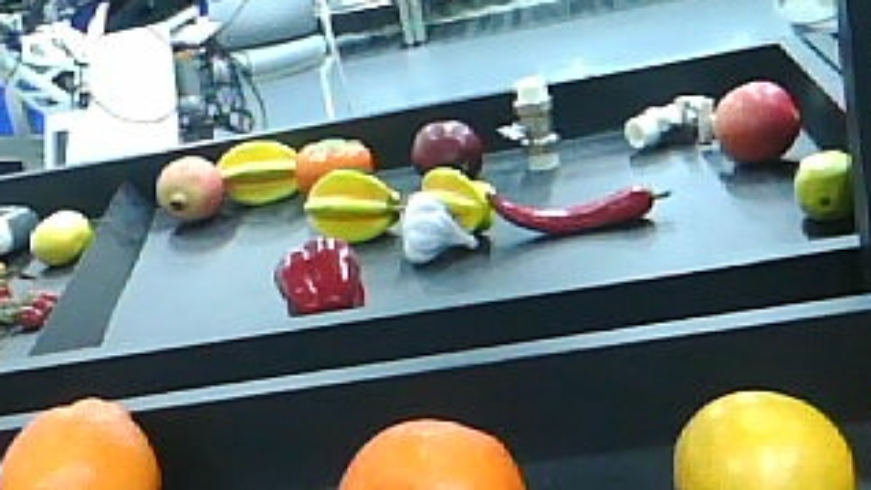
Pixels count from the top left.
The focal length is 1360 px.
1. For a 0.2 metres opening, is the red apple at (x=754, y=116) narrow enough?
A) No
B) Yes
B
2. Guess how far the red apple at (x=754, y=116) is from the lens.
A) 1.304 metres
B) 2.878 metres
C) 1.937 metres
A
